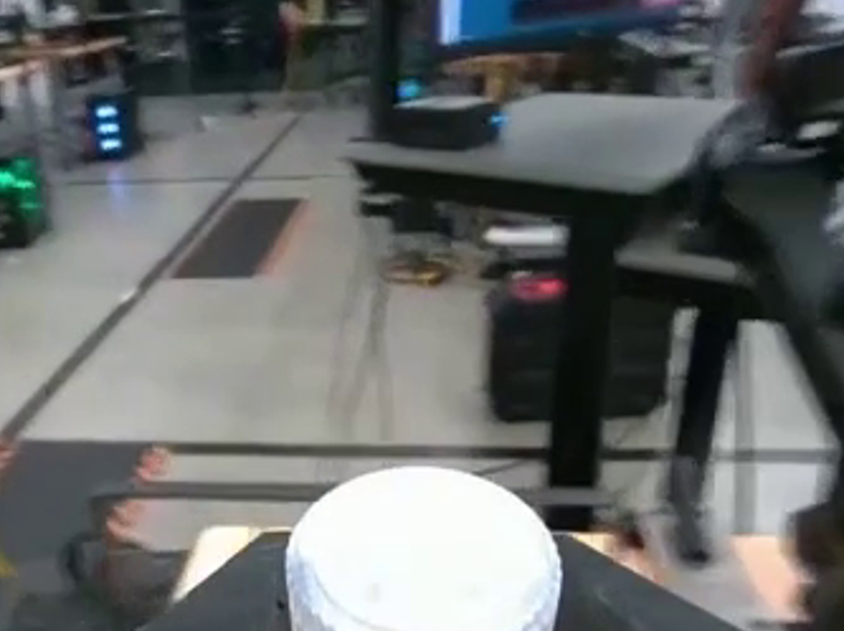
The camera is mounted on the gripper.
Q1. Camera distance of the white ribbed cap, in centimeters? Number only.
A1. 9.3

